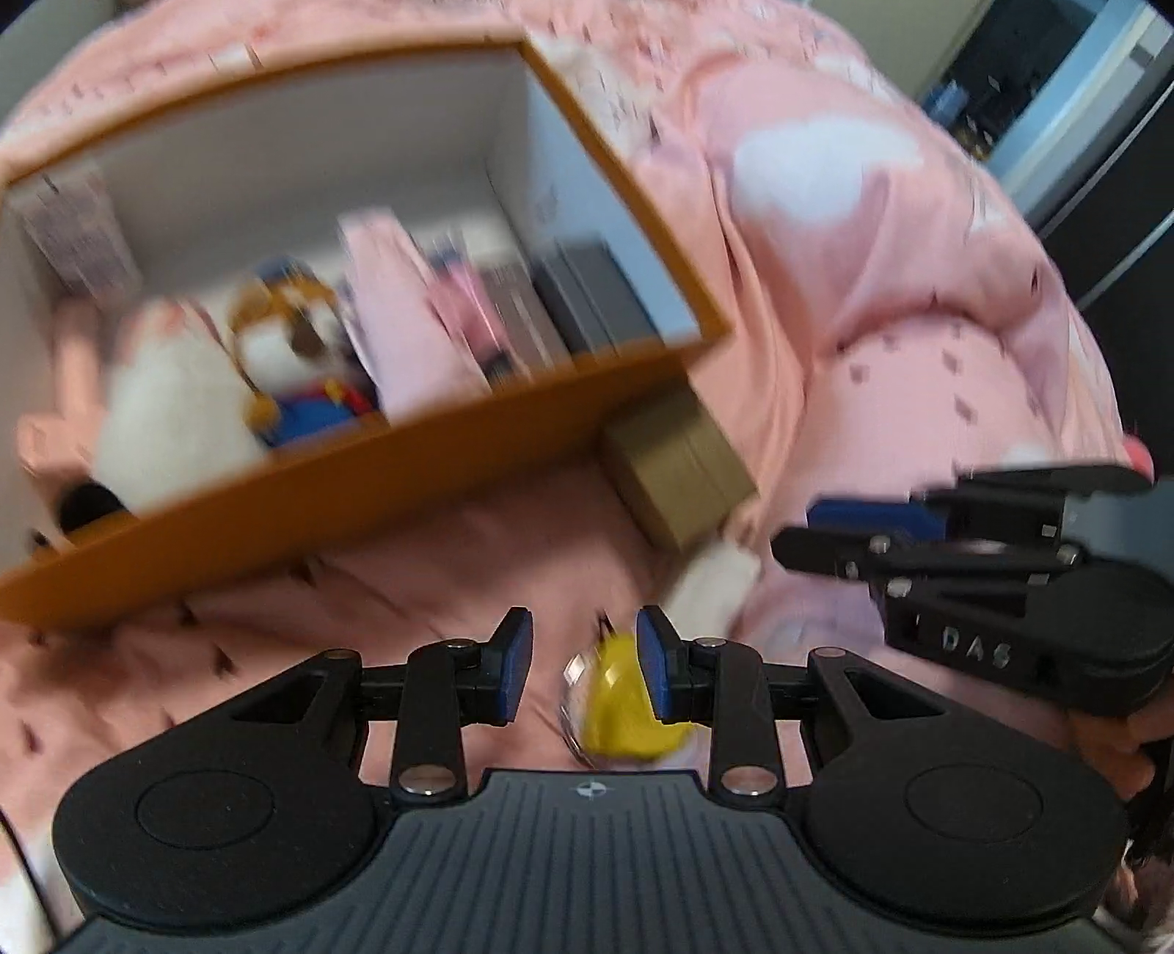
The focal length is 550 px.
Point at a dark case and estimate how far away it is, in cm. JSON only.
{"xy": [588, 294], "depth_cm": 22.3}
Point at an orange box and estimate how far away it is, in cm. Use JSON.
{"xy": [351, 507], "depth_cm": 18.6}
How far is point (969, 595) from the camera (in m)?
0.114
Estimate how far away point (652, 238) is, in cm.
20.6
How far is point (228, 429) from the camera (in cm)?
17.6
